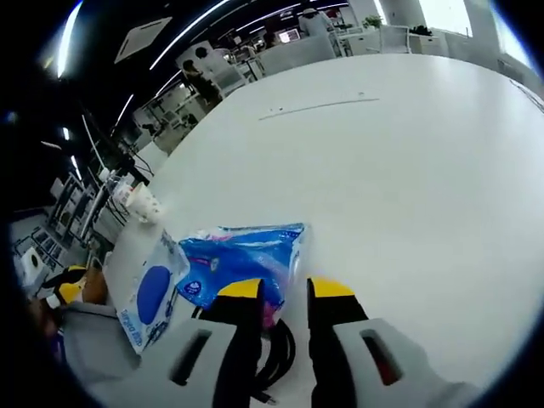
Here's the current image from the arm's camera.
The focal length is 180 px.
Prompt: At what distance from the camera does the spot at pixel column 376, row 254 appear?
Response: about 14 centimetres

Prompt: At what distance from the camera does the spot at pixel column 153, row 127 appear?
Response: about 378 centimetres

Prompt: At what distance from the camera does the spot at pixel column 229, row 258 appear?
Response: about 14 centimetres

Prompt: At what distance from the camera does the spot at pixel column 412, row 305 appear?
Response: about 9 centimetres

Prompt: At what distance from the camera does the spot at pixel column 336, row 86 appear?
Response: about 40 centimetres

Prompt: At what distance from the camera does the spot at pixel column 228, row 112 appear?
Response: about 62 centimetres

